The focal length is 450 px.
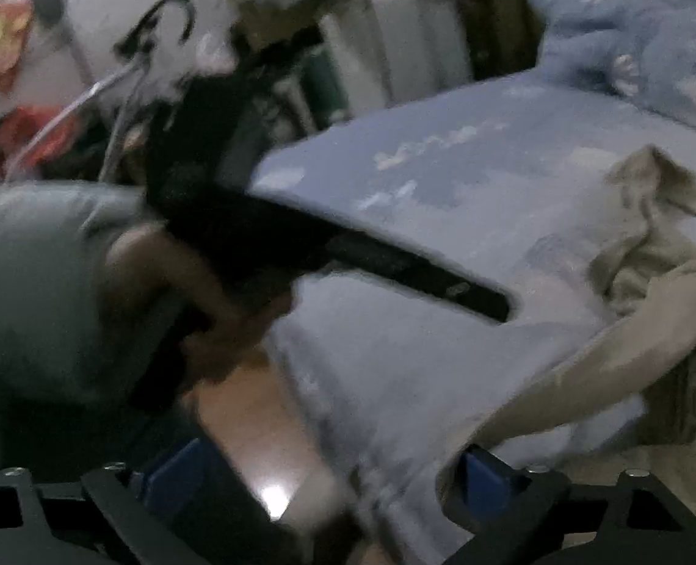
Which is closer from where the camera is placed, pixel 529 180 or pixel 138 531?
pixel 138 531

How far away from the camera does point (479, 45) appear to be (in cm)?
139.1

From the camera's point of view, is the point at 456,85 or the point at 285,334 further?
the point at 456,85

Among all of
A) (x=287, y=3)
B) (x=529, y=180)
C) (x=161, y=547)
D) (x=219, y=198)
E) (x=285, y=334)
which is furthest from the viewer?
(x=287, y=3)

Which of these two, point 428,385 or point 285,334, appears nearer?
point 428,385

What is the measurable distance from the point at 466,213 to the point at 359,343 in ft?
0.775

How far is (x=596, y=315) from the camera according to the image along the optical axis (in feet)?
1.118

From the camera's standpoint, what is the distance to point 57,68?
58.77 inches

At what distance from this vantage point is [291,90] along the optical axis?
1.681 meters

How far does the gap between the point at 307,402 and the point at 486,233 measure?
27.3 centimetres

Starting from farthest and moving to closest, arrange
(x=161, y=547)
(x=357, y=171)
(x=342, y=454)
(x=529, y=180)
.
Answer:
(x=357, y=171) > (x=529, y=180) > (x=342, y=454) > (x=161, y=547)

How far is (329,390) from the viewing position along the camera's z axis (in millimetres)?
380

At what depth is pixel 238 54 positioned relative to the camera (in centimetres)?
173.9

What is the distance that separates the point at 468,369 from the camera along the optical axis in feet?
1.158

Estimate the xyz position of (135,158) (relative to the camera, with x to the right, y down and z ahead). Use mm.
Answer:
(-732, -453, 1462)

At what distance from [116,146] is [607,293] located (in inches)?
57.63

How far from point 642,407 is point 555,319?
0.376 feet

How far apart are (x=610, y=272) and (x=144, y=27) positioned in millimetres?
1399

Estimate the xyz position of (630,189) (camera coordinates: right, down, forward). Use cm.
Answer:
(33.0, -11.8, 46.2)

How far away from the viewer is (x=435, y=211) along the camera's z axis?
57.2 cm

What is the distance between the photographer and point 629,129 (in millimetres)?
664

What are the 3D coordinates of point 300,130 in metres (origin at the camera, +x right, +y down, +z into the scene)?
(-0.179, -0.599, 1.750)

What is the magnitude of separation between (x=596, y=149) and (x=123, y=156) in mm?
1427
